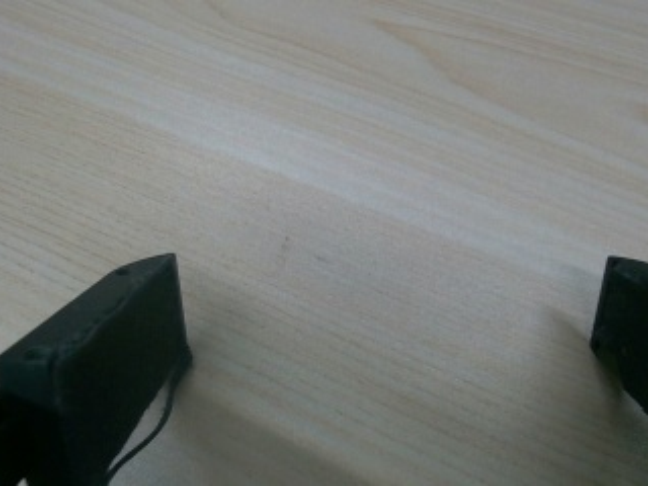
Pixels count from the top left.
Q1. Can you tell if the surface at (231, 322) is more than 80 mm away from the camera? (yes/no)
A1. yes

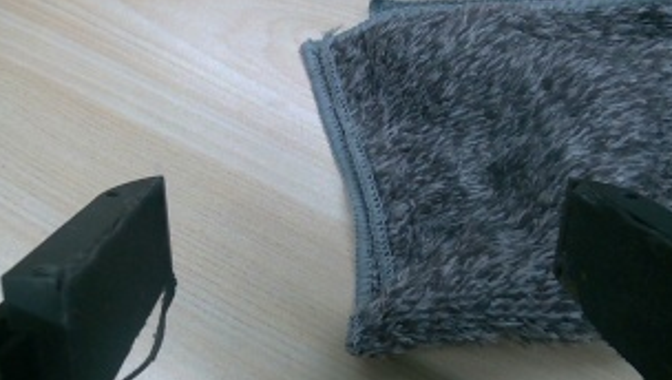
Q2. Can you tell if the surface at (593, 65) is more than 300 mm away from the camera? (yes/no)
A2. no

